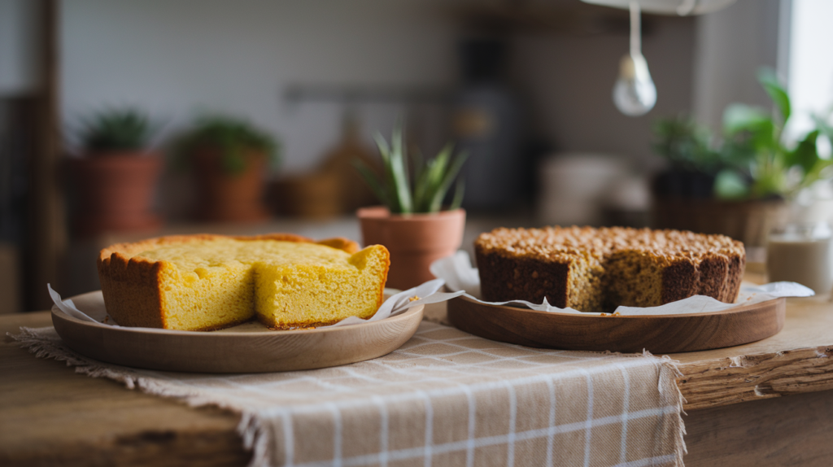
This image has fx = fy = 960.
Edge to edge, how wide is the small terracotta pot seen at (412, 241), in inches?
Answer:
3.9 inches
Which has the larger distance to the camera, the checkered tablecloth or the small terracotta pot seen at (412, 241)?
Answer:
the small terracotta pot
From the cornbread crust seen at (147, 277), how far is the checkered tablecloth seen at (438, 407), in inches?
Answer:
9.5 inches
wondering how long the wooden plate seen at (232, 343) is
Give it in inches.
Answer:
9.6 inches
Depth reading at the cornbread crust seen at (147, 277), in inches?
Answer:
27.9 inches
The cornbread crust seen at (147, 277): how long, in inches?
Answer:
8.6 inches
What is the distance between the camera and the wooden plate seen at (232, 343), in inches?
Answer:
26.1 inches
